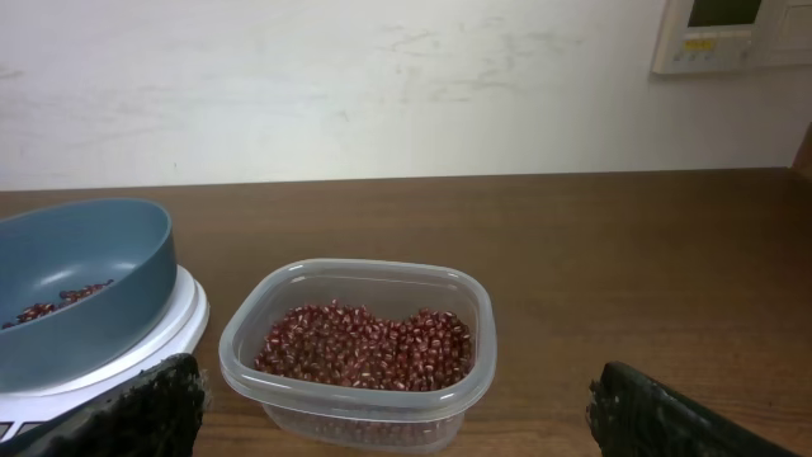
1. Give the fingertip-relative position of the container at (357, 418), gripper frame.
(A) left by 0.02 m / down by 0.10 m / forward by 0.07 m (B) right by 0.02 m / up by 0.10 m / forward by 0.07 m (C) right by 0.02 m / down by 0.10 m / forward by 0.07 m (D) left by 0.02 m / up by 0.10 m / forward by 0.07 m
(A)
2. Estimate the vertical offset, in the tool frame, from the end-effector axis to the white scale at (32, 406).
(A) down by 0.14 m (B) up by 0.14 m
(A)
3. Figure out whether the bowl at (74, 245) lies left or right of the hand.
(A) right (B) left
(B)
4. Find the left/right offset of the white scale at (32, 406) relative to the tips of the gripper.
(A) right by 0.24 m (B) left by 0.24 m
(B)
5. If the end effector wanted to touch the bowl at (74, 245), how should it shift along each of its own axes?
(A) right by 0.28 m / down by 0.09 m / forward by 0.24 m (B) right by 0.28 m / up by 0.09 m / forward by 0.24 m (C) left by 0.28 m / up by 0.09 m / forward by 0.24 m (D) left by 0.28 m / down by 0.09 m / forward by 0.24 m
(D)
